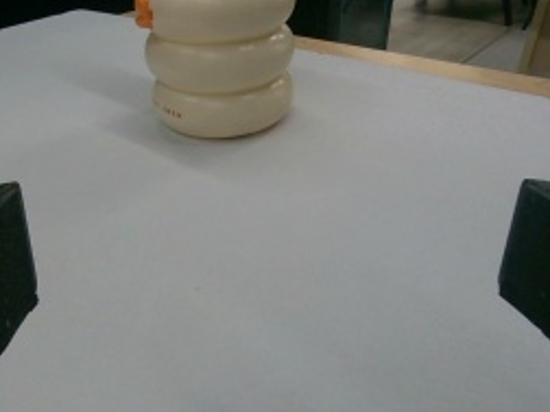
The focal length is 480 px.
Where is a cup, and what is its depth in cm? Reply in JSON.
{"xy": [219, 40], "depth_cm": 28.4}
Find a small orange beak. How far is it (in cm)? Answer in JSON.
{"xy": [142, 1], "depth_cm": 28.9}
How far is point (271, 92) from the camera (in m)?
0.318
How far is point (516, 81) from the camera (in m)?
0.433
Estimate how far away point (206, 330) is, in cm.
19.1
